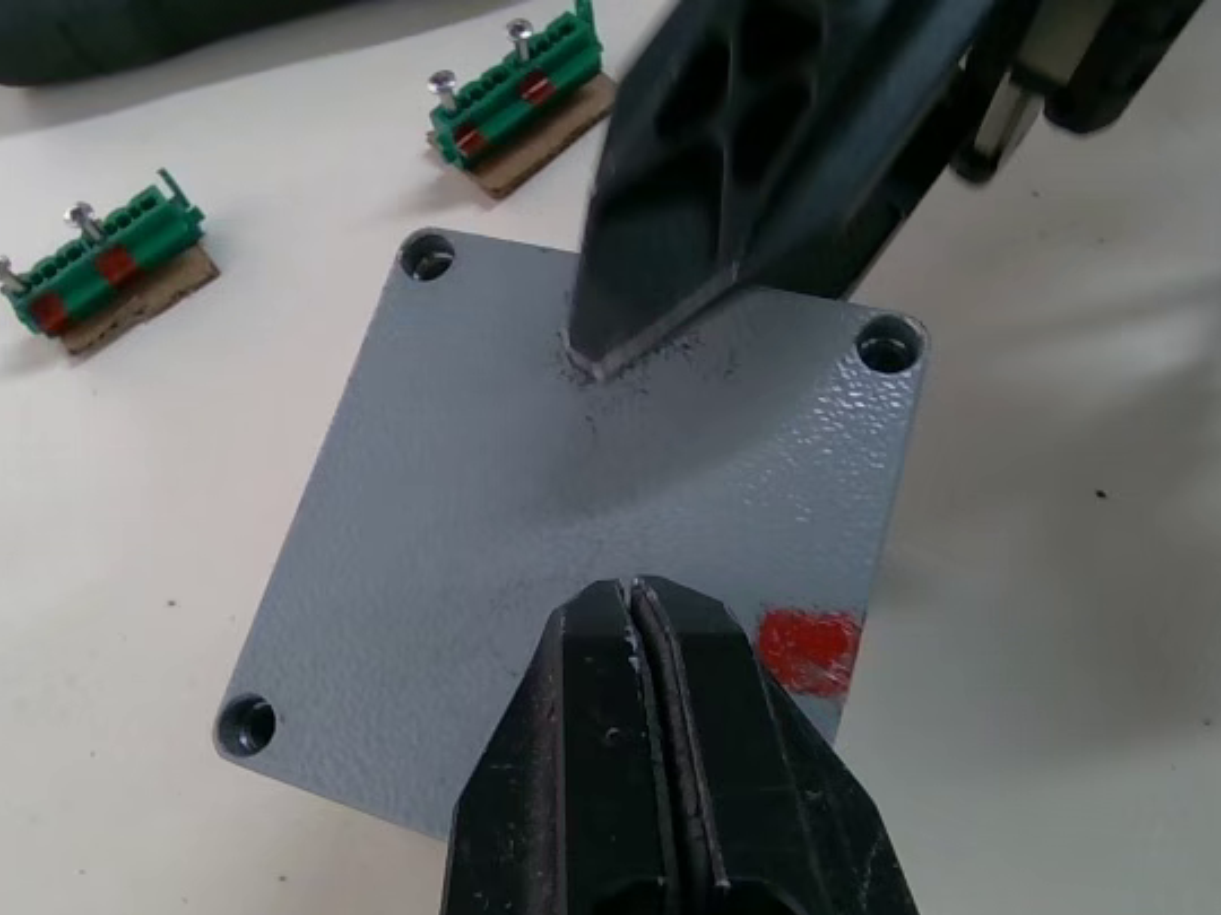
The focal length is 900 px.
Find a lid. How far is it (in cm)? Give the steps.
Position in the image: (498, 543)
Edge pixels: (306, 487), (862, 623)
Size in pixels = sqrt((862 - 306)^2 + (623 - 487)^2) = 572 px
Real size ≈ 7.1 cm
Depth = focal length * real size / size in pixels = 900 * 7.1 / 572 = 11.2 cm
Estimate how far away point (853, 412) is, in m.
0.108
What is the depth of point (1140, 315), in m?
0.183
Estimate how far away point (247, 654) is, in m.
0.112
